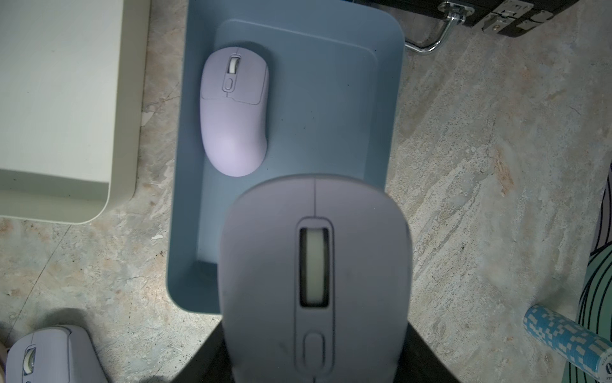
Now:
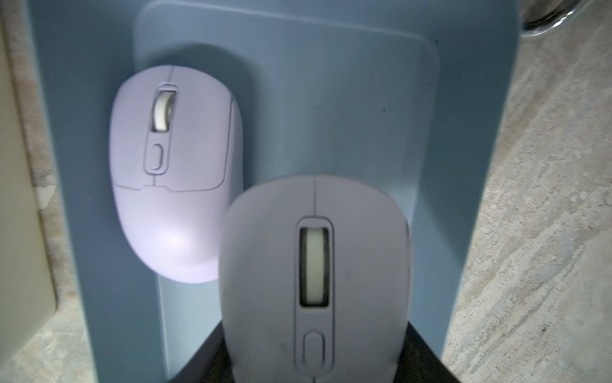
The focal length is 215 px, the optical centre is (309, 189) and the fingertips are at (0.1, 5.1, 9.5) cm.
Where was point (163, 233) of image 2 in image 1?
[223, 131]
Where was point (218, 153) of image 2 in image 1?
[259, 87]
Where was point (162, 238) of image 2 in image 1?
[221, 134]
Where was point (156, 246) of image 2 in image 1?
[217, 140]
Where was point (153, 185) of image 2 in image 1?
[226, 96]
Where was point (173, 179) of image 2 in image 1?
[236, 95]
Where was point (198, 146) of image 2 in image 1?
[249, 82]
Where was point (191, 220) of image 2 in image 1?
[239, 125]
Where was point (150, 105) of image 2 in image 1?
[227, 61]
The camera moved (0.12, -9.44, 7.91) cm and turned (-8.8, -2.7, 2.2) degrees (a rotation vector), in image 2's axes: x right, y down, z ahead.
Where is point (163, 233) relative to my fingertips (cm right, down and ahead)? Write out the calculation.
Same point in image 1: (223, 131)
Lens distortion: small, but non-square pixels can throw off triangulation
Depth: about 9.9 cm
Right of the camera: about -6.8 cm
Down from the camera: about 1.9 cm
From the fingertips = (right, down, depth) - fingertips = (-6.8, 1.9, 9.9) - (0.1, 5.1, 9.5) = (-6.9, -3.2, 0.4) cm
Would closing now pinch that exact spot? no
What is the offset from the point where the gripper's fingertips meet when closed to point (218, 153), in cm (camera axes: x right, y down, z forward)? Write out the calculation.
Same point in image 1: (259, 87)
Lens distortion: small, but non-square pixels can throw off triangulation
Depth: about 9.7 cm
Right of the camera = (x - centre x) * depth / focal length = (218 - 309) * 9.7 / 215 = -4.1 cm
Down from the camera = (y - centre y) * depth / focal length = (153 - 189) * 9.7 / 215 = -1.6 cm
From the fingertips = (right, down, depth) - fingertips = (-4.1, -1.6, 9.7) - (0.1, 5.1, 9.5) = (-4.2, -6.7, 0.2) cm
Would closing now pinch that exact spot? no
